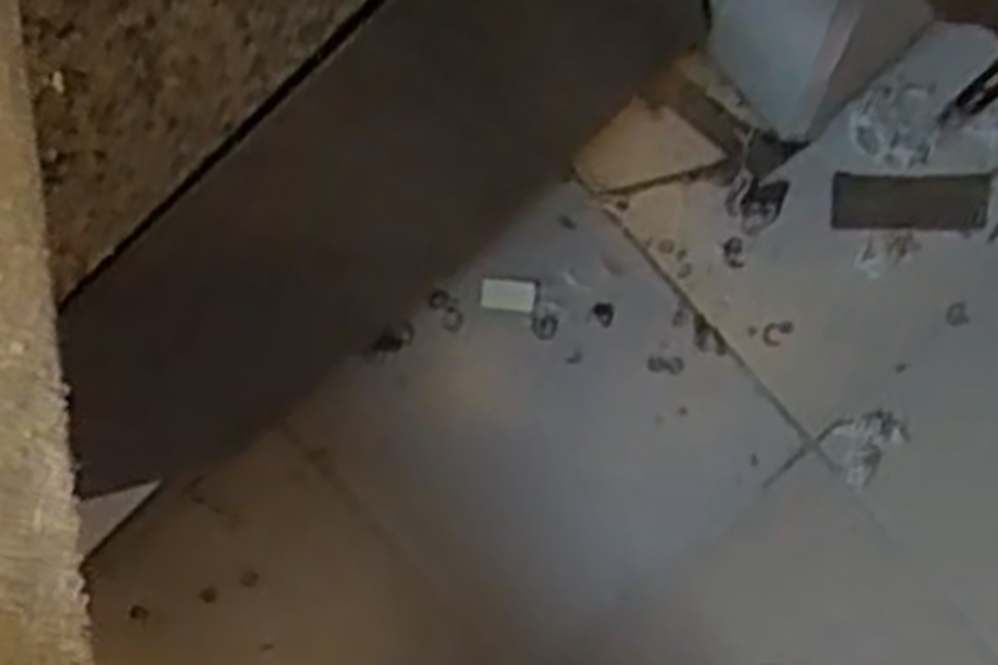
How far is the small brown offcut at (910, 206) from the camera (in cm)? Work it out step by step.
Edges: (831, 202), (989, 203)
Real size ≈ 11.9 cm
Size in the image = √((989 - 831)² + (203 - 202)²) = 158 px
Focal length ≈ 1380 px
Depth = focal length · real size / size in the image = 1380 · 11.9 / 158 = 103.9 cm
